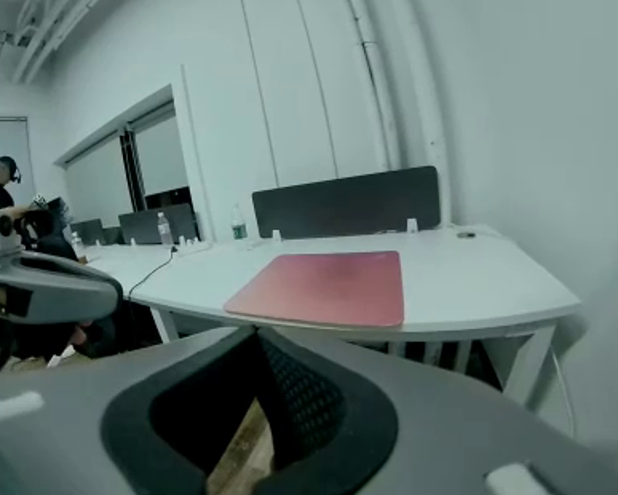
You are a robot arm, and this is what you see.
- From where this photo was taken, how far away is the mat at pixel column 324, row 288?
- About 673mm
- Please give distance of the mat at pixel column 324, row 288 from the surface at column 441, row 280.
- About 303mm
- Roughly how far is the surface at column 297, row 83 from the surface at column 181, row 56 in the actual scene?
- About 788mm
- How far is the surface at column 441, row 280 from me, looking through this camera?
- About 610mm
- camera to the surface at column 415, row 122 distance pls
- About 927mm
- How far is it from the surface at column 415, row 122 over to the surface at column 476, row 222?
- About 505mm
